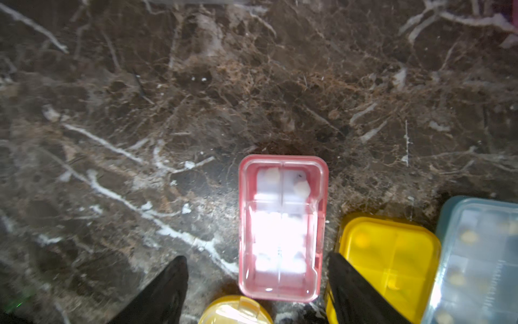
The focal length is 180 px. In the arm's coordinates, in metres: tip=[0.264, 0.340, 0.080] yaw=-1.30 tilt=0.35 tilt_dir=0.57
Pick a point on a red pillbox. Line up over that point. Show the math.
Red pillbox: at (283, 225)
Spot straight below the gripper: (266, 217)
Error right in the picture ≈ 0.013 m
Error up in the picture ≈ -0.005 m
Picture right, in the arm's axes = (cos(yaw), sin(yaw)) = (cos(-1.30), sin(-1.30)) = (0.267, -0.964)
Picture up, in the arm's axes = (-sin(yaw), cos(yaw)) = (0.964, 0.267)
Move = error right × picture right + error up × picture up = 0.013 × (0.267, -0.964) + (-0.005) × (0.964, 0.267) = (-0.001, -0.014) m
New position = tip + move = (0.264, 0.340) + (-0.001, -0.014) = (0.263, 0.326) m
Distance to move = √((-0.001)² + (-0.014)²) = 0.014 m
Lined up already (within 0.02 m)? 0.014 < 0.02, so yes
